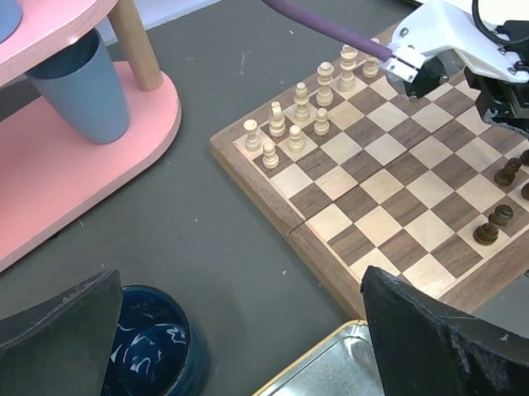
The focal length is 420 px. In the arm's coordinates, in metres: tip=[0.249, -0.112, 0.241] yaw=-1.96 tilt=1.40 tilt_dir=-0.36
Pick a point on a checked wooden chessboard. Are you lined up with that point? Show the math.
Checked wooden chessboard: pixel (392, 190)
Where the gripper would land if lowered vertically: (278, 376)
Gap right in the picture ≈ 0.110 m
Gap up in the picture ≈ 0.164 m
Picture right, in the arm's axes = (cos(yaw), sin(yaw)) = (cos(-1.96), sin(-1.96)) = (-0.379, -0.925)
Picture up, in the arm's axes = (-sin(yaw), cos(yaw)) = (0.925, -0.379)
Move = gap right * picture right + gap up * picture up = 0.110 * (-0.379, -0.925) + 0.164 * (0.925, -0.379) = (0.110, -0.164) m
New position = tip + move = (0.249, -0.112) + (0.110, -0.164) = (0.359, -0.276) m
Length of the move = sqrt(0.110^2 + (-0.164)^2) = 0.197 m
Lined up (within 0.02 m)? 0.197 >= 0.02, so no
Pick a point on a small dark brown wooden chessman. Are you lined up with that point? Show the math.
Small dark brown wooden chessman: pixel (499, 219)
Where the gripper would land if lowered vertically: (278, 376)
Gap right in the picture ≈ 0.174 m
Gap up in the picture ≈ 0.106 m
Picture right, in the arm's axes = (cos(yaw), sin(yaw)) = (cos(-1.96), sin(-1.96)) = (-0.379, -0.925)
Picture up, in the arm's axes = (-sin(yaw), cos(yaw)) = (0.925, -0.379)
Move = gap right * picture right + gap up * picture up = 0.174 * (-0.379, -0.925) + 0.106 * (0.925, -0.379) = (0.032, -0.201) m
New position = tip + move = (0.249, -0.112) + (0.032, -0.201) = (0.281, -0.313) m
Length of the move = sqrt(0.032^2 + (-0.201)^2) = 0.204 m
Lined up (within 0.02 m)? 0.204 >= 0.02, so no
